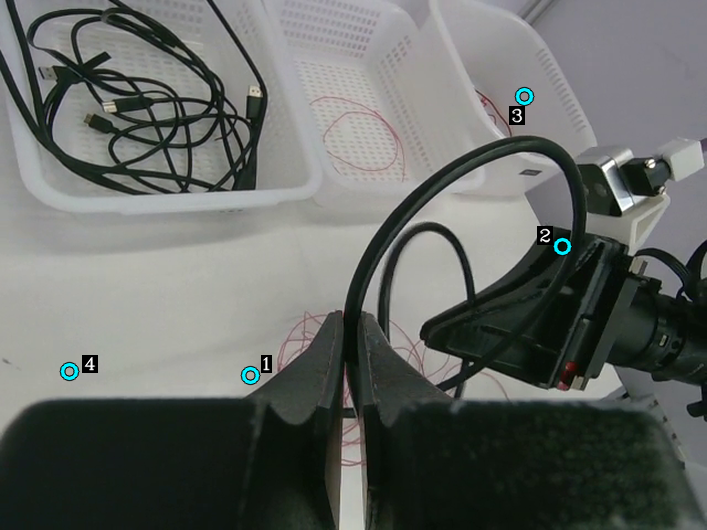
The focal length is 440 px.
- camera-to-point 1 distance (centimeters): 45.8
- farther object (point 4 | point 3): point 3
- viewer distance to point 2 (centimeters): 27.5
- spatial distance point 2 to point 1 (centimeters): 32.7
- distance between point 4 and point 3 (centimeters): 86.9
